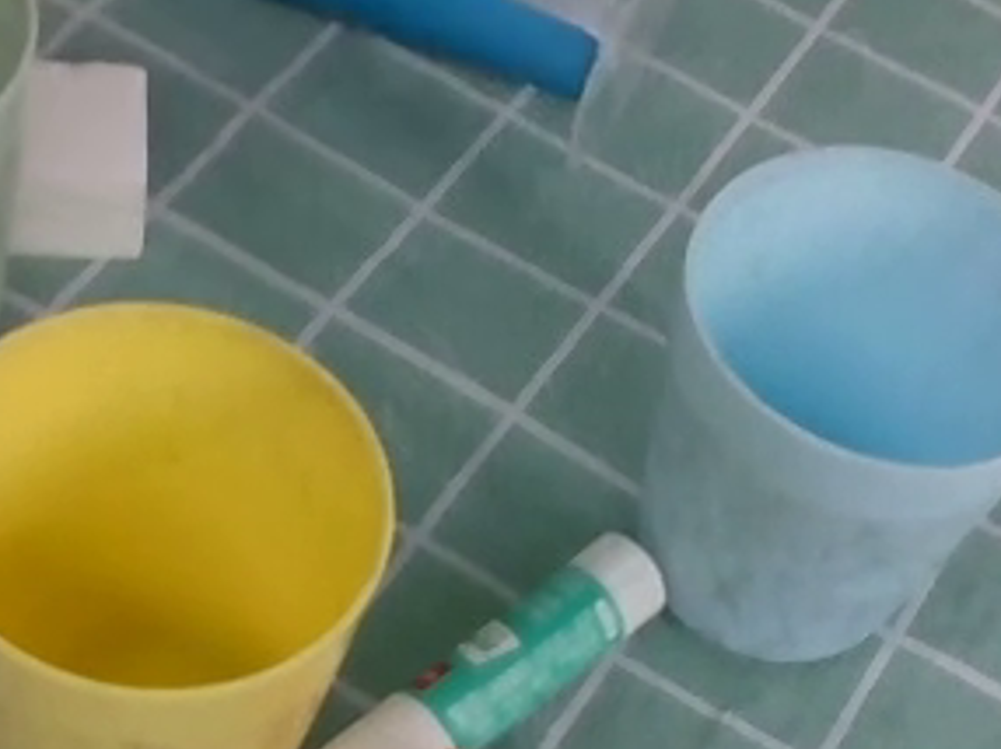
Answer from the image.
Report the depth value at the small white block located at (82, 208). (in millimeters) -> 472 millimeters
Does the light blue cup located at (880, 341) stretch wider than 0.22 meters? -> no
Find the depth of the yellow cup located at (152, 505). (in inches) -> 15.7 inches
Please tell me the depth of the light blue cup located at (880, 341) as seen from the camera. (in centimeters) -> 44.1 centimeters
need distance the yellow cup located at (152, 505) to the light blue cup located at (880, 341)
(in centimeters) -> 15.6 centimeters
